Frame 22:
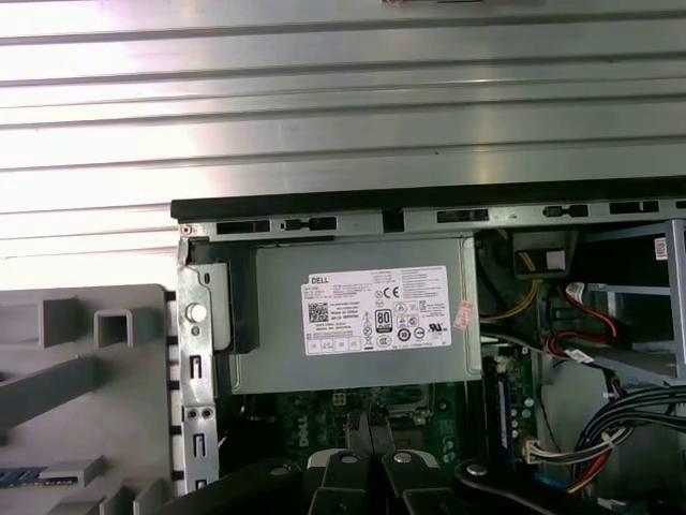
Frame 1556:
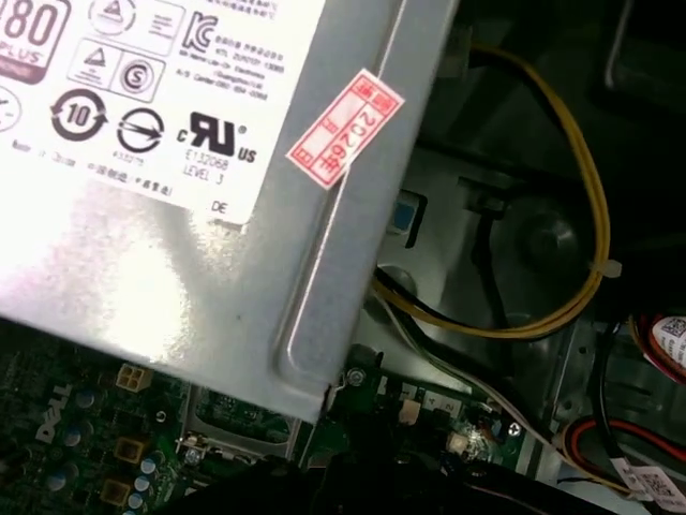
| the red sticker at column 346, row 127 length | 1.5 cm |
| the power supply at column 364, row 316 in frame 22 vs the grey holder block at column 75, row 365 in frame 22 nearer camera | the power supply |
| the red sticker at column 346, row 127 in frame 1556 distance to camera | 5.3 cm |
